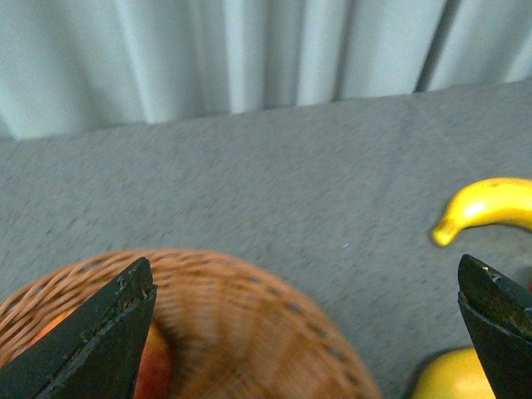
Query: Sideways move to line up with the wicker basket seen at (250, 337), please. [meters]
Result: Probably 0.017 m left.
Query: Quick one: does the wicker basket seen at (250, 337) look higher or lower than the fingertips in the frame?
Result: In the frame, the wicker basket seen at (250, 337) appears lower than the fingertips.
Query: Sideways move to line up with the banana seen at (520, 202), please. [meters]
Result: Probably 0.211 m right.
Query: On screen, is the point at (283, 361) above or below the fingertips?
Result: The point at (283, 361) appears below the fingertips in the picture.
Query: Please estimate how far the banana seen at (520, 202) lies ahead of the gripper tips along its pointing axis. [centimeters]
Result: The banana seen at (520, 202): 18.4 cm.
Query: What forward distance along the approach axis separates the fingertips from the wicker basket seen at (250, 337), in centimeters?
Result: Still 6.4 cm.
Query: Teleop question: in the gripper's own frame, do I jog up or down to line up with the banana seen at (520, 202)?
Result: Move the gripper down.
